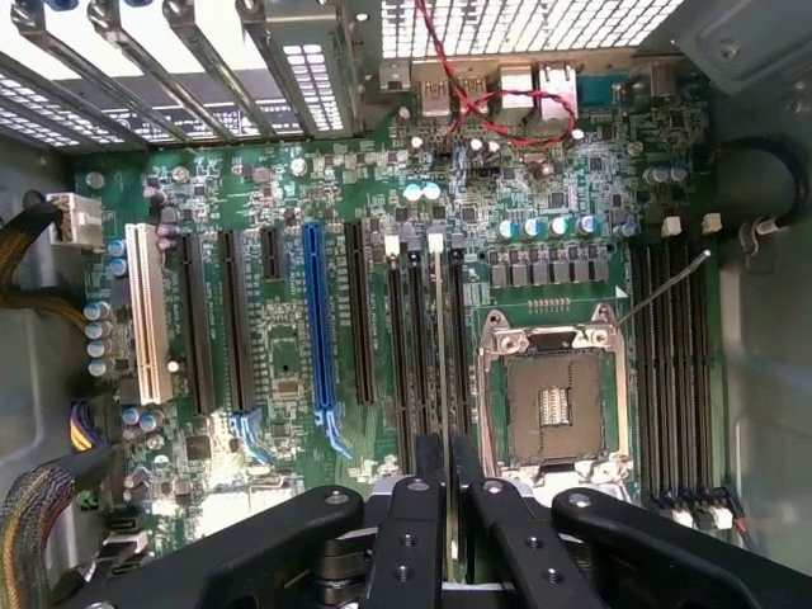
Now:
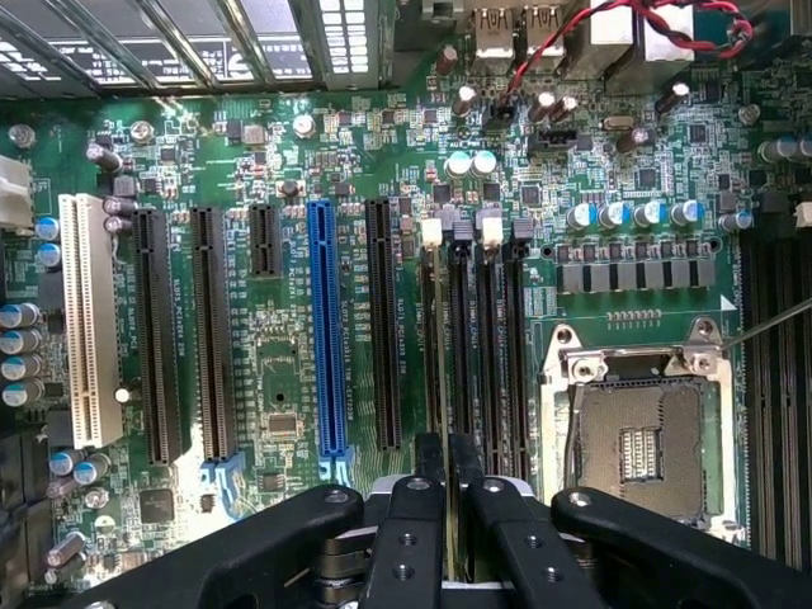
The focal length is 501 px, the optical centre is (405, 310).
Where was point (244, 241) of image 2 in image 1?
[256, 253]
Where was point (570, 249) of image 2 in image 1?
[499, 254]
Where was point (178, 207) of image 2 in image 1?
[207, 229]
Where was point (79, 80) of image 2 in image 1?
[132, 138]
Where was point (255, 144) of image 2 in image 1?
[263, 181]
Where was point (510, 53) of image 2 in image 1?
[448, 112]
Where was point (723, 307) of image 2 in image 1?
[618, 295]
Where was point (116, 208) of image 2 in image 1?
[164, 233]
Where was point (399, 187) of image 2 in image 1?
[370, 210]
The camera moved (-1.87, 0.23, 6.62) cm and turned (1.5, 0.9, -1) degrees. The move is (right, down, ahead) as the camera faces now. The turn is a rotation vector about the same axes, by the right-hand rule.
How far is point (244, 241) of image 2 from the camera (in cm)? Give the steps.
Same point in image 1: (256, 253)
Lens distortion: small
With the camera's turn undone = (256, 253) rotated by (-1.5, -0.9, 1) degrees = (249, 263)
Shift in y = 263 - 241 = 22 px
Pixels from centre = 263 - 310 = -47 px
Depth = (focal length * move down - pixels from centre * move ahead) / shift = (501 * 0.23 - (-47) * 6.62) / 22 = (115.23 - (-311.14)) / 22 = 426.37 / 22 = 19.4 cm
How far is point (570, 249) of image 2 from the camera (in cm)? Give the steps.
Same point in image 1: (499, 254)
Lens distortion: small
With the camera's turn undone = (499, 254) rotated by (-1.5, -0.9, 1) degrees = (491, 269)
Shift in x = 491 - 570 = -79 px
Pixels from centre = 491 - 405 = 86 px
Depth = (focal length * move right - pixels from centre * move ahead) / shift = (501 * (-1.87) - 86 * 6.62) / (-79) = (-936.87 - 569.32) / (-79) = -1506.19 / (-79) = 19.1 cm
